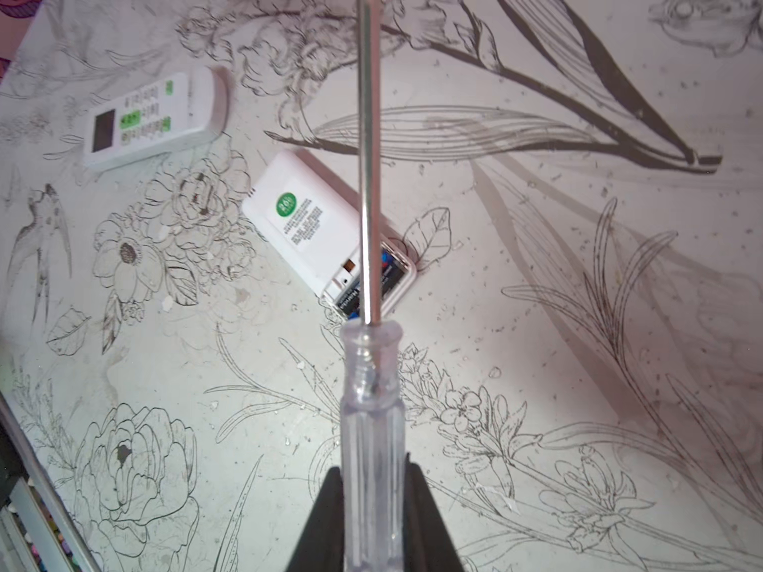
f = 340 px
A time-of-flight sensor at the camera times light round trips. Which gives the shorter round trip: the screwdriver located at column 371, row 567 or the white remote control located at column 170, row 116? the screwdriver
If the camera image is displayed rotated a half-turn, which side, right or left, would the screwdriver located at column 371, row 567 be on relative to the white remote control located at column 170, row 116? left
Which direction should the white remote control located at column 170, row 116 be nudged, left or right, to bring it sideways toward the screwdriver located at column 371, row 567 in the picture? right
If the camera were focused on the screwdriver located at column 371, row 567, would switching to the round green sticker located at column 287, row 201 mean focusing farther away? yes
